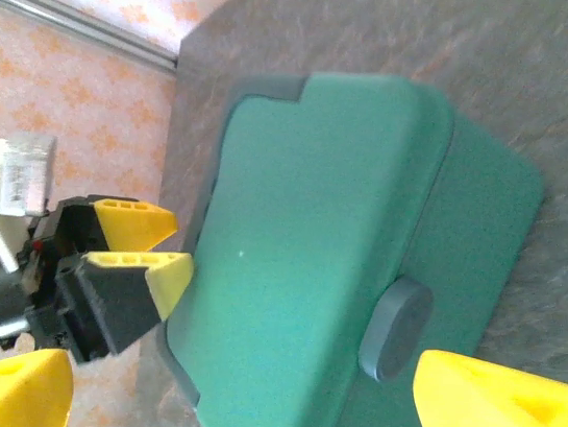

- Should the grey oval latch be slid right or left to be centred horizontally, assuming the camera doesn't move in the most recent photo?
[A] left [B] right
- [A] left
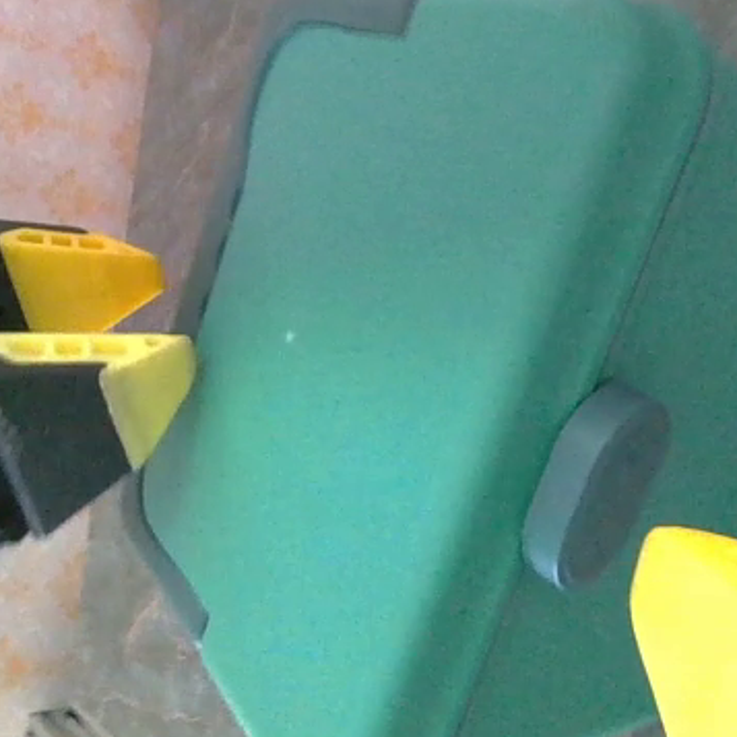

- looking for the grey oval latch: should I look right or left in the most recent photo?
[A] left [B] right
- [B] right
